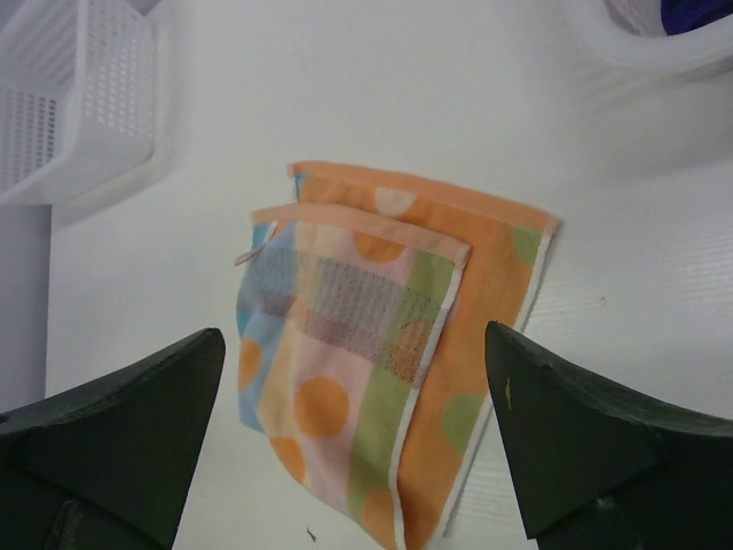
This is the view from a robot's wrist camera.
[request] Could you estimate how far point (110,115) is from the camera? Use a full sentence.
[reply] In camera coordinates, point (110,115) has a depth of 20.1 inches.
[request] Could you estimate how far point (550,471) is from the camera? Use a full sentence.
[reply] In camera coordinates, point (550,471) has a depth of 3.8 inches.
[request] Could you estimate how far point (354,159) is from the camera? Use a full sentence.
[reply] In camera coordinates, point (354,159) has a depth of 14.8 inches.
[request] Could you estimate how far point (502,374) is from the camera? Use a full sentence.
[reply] In camera coordinates, point (502,374) has a depth of 5.1 inches.
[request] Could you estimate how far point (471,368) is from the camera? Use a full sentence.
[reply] In camera coordinates, point (471,368) has a depth of 11.5 inches.
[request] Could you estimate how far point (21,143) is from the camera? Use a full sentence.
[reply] In camera coordinates, point (21,143) has a depth of 27.9 inches.
